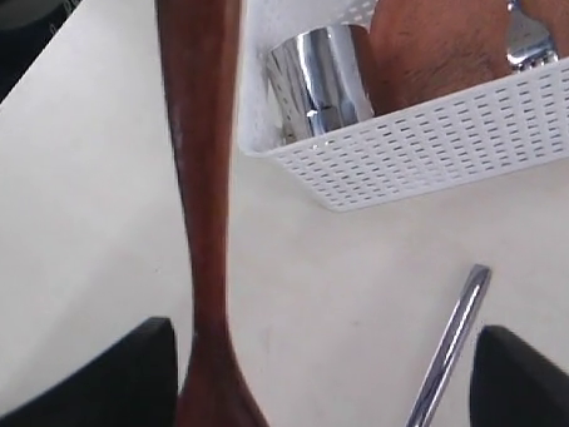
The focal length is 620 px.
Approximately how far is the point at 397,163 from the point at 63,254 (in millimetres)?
315

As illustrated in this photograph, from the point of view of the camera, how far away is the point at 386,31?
15.32 inches

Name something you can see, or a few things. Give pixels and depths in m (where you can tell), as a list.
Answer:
- white basket (474, 135): 0.320 m
- knife (422, 411): 0.319 m
- reddish-brown wooden spoon (206, 248)
- brown plate (449, 10): 0.374 m

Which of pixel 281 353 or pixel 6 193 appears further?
pixel 6 193

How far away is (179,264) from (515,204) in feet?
0.78

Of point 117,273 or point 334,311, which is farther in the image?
point 117,273

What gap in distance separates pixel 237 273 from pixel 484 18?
0.743ft

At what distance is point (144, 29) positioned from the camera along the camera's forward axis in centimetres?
63.3

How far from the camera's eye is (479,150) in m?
0.33

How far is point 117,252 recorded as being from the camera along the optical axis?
496 mm

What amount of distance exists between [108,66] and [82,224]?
186 mm

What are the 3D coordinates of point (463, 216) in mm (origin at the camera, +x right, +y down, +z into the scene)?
(105, 1, 361)

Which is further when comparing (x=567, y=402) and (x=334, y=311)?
(x=334, y=311)

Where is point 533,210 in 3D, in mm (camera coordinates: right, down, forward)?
(139, -1, 340)

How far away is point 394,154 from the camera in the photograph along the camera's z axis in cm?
33.8

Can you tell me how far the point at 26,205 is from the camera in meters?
0.59

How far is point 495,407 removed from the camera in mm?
104

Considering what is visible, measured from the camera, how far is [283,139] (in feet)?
1.22
